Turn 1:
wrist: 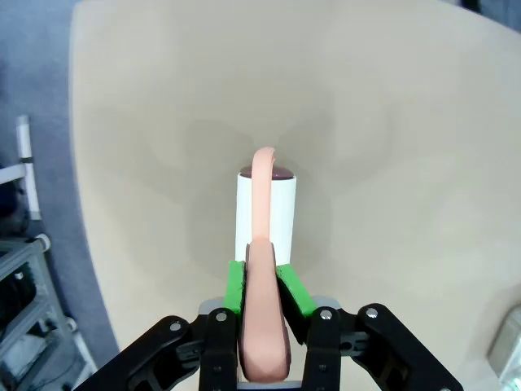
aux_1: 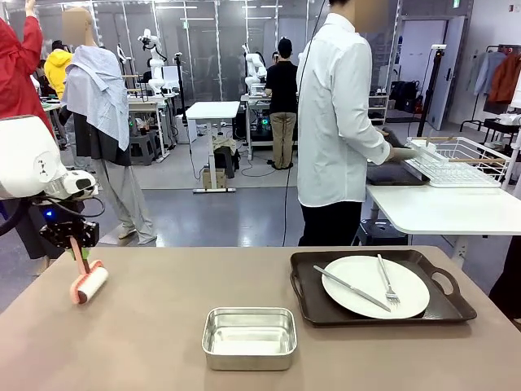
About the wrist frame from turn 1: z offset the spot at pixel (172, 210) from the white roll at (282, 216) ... 4.8 centimetres.
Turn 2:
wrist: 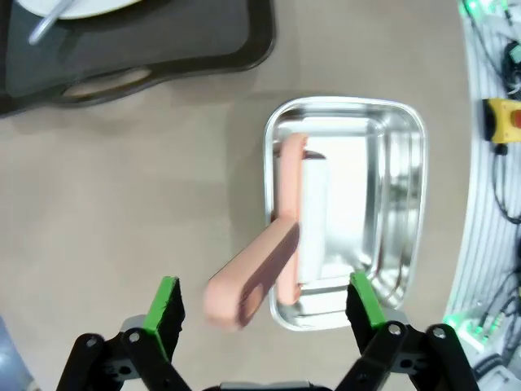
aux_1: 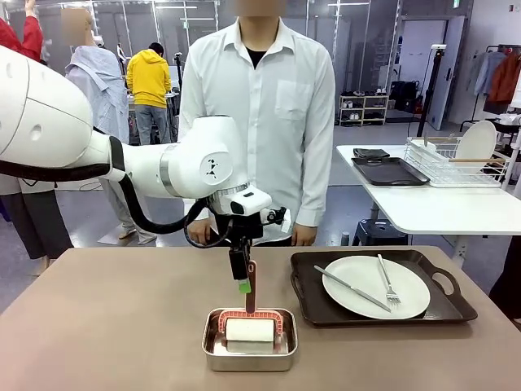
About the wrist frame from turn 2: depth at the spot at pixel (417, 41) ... 23.9 centimetres.
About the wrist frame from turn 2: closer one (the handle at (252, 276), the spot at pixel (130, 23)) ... The handle at (252, 276).
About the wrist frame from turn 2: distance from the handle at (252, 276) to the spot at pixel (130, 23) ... 23.3 centimetres.
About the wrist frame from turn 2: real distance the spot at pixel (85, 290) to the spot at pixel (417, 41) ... 42.5 centimetres.
